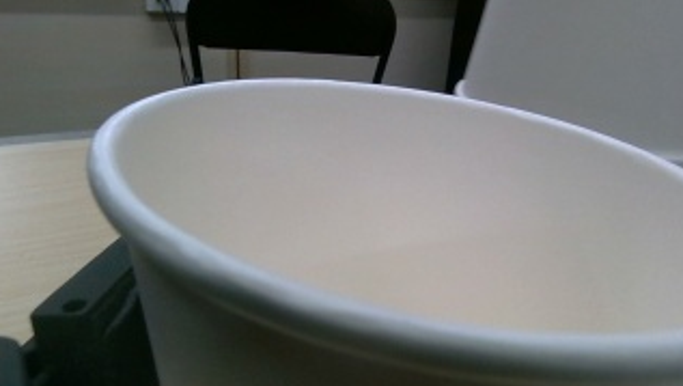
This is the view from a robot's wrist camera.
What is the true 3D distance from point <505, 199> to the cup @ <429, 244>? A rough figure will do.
About 2cm, straight-line.
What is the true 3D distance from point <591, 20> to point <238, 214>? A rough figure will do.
About 11cm, straight-line.
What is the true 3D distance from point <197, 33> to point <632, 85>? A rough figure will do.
About 98cm, straight-line.
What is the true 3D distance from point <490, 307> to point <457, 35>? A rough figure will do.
About 147cm, straight-line.
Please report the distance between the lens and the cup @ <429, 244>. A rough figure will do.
About 10cm.
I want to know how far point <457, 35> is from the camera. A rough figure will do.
Estimated at 144cm.
